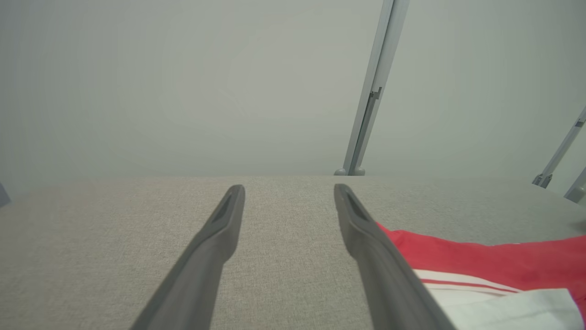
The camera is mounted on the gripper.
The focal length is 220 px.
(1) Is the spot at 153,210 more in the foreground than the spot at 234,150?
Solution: Yes.
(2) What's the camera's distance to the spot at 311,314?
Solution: 7.0 inches.
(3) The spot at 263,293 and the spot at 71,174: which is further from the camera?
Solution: The spot at 71,174.
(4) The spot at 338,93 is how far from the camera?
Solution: 25.0 inches.
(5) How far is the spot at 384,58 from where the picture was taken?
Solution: 24.7 inches.
